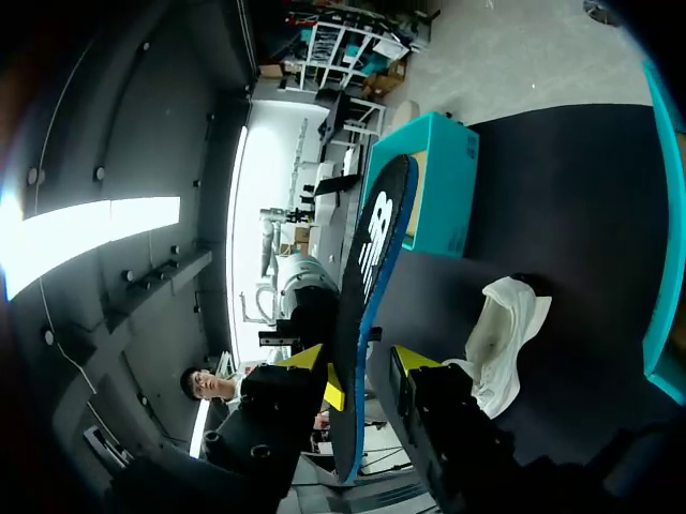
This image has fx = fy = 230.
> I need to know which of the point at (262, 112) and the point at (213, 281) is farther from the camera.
As for the point at (262, 112) and the point at (213, 281), the farther away is the point at (213, 281).
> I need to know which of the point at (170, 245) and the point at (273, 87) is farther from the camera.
As for the point at (170, 245) and the point at (273, 87), the farther away is the point at (273, 87).
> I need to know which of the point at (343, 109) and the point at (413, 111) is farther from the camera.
As for the point at (343, 109) and the point at (413, 111), the farther away is the point at (343, 109).
